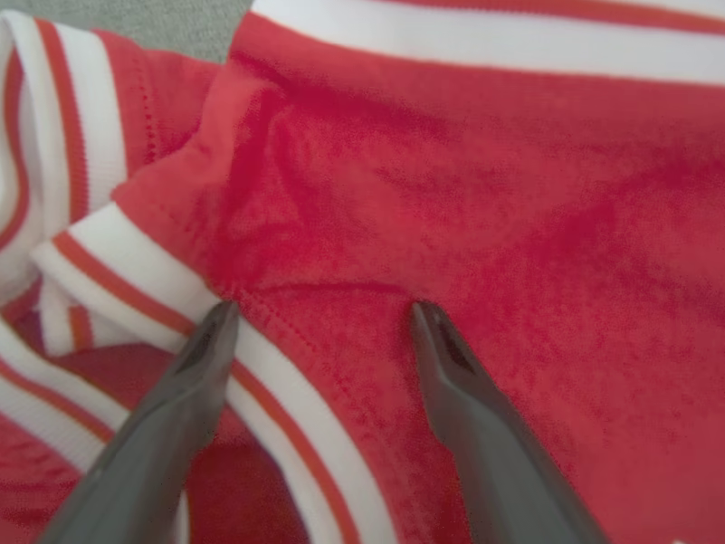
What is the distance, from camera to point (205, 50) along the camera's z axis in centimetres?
11.2

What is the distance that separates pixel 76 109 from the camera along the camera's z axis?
0.08 metres

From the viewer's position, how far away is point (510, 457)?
0.234 ft

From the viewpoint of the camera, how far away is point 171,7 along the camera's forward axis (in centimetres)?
11.6

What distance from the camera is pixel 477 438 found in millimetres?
76

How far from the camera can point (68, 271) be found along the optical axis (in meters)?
0.07

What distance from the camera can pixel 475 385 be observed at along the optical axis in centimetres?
8.1

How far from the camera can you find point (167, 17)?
0.11m

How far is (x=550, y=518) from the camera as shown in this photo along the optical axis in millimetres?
63

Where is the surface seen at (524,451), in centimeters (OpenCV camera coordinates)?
(2.5, 2.8, 7.1)
